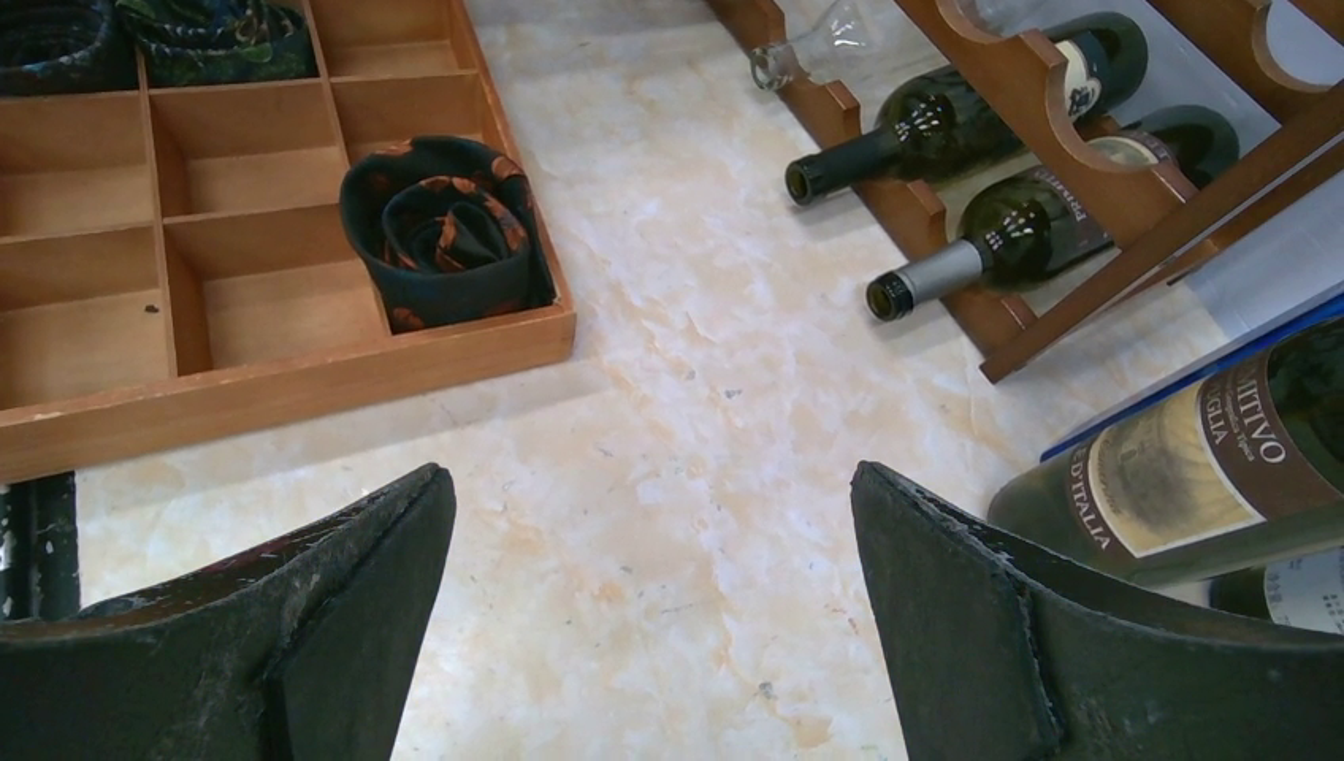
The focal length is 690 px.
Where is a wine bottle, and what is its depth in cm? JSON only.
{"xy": [1034, 233], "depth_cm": 41.5}
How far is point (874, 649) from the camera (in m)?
0.340
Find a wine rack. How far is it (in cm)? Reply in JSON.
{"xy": [1173, 225], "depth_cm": 31.2}
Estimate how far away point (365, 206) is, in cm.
31.7
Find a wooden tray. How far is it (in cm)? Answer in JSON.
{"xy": [194, 324], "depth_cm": 31.4}
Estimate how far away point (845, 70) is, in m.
0.483
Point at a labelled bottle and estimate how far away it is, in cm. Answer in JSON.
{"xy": [1197, 495], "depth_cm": 25.9}
